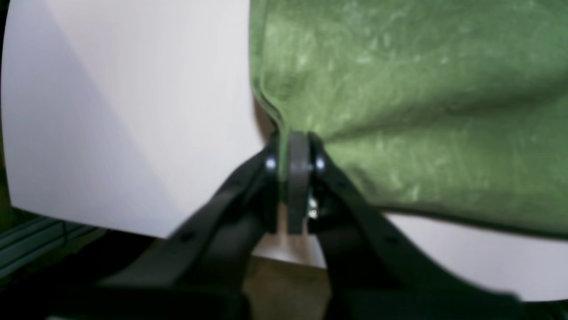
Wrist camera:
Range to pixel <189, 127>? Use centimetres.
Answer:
15.2
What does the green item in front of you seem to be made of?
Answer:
It seems to be made of soft fabric.
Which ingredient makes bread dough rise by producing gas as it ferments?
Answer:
Yeast
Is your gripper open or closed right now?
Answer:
It looks closed, with its fingers brought together at the edge of the green material.
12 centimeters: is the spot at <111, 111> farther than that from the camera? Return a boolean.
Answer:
True
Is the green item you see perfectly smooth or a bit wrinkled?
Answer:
A bit wrinkled
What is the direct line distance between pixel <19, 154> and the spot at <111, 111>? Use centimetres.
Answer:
10.2
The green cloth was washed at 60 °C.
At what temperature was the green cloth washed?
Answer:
60 °C
